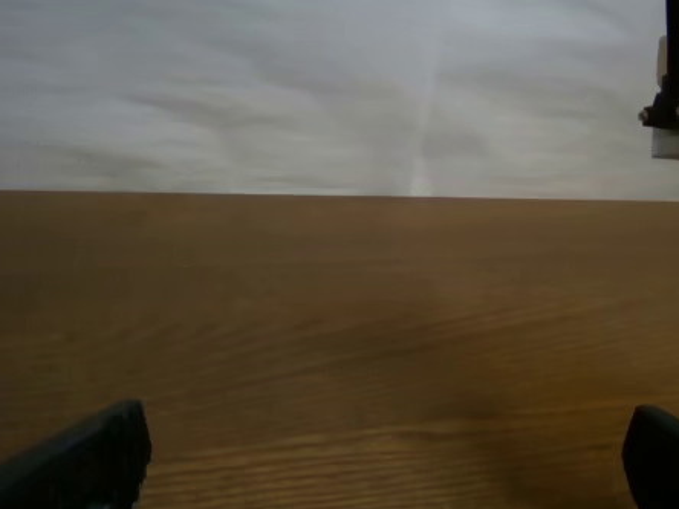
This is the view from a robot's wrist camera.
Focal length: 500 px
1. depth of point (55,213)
0.545 m
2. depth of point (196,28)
0.533 m
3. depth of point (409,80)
0.605 m
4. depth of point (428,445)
0.320 m
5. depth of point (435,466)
0.306 m
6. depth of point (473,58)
0.605 m
